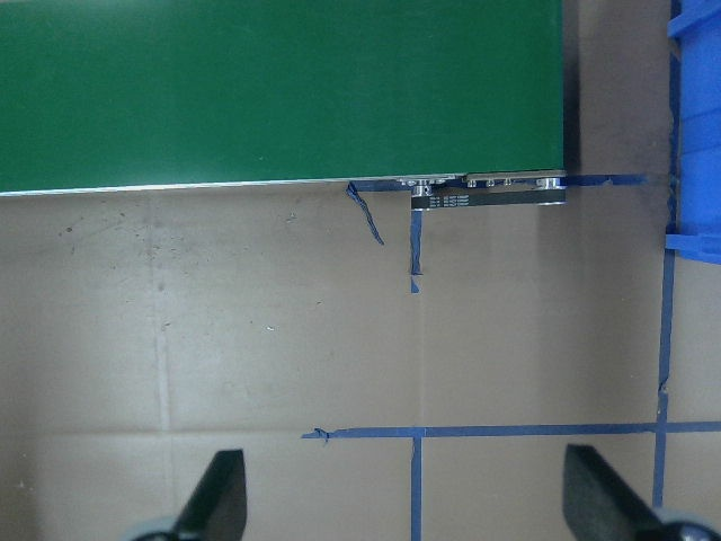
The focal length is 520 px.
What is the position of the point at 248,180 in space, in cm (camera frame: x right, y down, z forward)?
(-9.2, -7.2, 41.9)

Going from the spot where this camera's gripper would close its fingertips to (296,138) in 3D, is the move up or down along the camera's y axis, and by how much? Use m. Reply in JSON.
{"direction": "up", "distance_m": 0.163}

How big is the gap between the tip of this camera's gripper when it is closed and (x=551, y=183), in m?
0.318

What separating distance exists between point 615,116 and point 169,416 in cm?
51.1

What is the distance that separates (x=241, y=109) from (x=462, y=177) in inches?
7.26

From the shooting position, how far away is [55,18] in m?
0.412

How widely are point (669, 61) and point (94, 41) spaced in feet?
1.627

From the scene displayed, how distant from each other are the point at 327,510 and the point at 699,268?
1.405 feet

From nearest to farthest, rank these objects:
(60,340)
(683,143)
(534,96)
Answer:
(534,96), (683,143), (60,340)

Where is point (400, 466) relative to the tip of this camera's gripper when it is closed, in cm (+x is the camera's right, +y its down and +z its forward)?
(2.5, 13.5, 35.7)

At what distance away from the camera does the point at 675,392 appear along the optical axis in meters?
0.506

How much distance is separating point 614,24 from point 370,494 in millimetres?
499

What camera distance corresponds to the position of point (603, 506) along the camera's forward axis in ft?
0.395

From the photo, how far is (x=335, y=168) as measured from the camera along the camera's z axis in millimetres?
418

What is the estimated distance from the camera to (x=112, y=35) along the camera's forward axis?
0.413m

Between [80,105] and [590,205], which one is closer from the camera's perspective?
[80,105]

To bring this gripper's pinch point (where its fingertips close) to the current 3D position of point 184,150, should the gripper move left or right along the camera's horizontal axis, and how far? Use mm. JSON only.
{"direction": "left", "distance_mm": 154}

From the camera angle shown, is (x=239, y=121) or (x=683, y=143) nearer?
(x=239, y=121)

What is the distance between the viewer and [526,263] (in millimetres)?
495

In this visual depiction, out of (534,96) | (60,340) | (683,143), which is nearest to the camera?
(534,96)

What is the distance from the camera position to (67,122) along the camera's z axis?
1.374ft

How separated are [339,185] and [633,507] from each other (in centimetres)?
40.9

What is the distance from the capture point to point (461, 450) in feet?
1.688

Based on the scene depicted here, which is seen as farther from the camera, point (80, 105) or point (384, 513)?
point (384, 513)

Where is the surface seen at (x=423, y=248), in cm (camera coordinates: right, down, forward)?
(5.7, -2.1, 49.5)

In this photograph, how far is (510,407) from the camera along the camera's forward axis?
0.510m

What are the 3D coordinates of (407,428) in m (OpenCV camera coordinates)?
(0.043, 0.155, 0.513)
